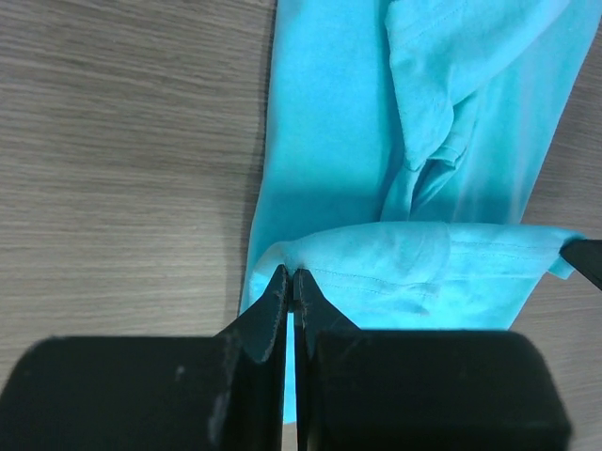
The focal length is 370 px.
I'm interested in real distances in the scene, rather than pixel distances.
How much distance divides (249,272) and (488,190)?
0.165 m

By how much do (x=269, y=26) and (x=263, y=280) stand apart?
12.1 cm

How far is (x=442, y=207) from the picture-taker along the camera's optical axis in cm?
23.3

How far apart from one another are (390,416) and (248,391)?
20 mm

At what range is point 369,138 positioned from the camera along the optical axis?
0.655 ft

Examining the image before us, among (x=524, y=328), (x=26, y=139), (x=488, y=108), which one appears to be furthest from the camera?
(x=524, y=328)

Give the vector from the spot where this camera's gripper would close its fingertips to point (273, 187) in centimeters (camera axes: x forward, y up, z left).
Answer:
(4.4, 3.9, 1.2)

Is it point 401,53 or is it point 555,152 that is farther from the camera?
point 555,152

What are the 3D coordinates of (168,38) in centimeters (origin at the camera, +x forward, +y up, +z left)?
(16.3, 8.4, 5.9)

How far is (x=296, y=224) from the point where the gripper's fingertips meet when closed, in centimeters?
5.8

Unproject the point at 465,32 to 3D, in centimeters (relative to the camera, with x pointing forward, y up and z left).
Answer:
(18.4, 9.8, -8.2)

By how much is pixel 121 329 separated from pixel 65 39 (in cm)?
14.7

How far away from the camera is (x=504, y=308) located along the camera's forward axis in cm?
25.0

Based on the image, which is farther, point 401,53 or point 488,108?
point 488,108

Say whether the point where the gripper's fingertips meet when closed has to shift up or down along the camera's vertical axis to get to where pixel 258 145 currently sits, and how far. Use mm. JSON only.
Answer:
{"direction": "up", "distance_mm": 61}

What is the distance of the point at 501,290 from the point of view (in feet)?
0.787

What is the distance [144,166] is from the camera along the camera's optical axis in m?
0.179

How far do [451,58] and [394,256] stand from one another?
0.103 m

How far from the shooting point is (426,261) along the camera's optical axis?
0.611 feet

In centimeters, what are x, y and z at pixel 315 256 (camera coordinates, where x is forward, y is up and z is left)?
(15.1, -1.2, -0.6)

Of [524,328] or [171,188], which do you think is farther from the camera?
[524,328]

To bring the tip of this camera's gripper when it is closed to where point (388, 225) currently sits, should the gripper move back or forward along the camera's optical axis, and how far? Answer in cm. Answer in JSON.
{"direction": "forward", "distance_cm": 3.2}

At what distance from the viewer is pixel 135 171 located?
0.179m

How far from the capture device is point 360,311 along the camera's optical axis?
0.647ft

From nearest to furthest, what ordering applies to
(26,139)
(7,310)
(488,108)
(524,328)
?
(26,139) < (7,310) < (488,108) < (524,328)

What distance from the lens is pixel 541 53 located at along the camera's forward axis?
0.722 feet

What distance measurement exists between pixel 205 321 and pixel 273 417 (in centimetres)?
17.3
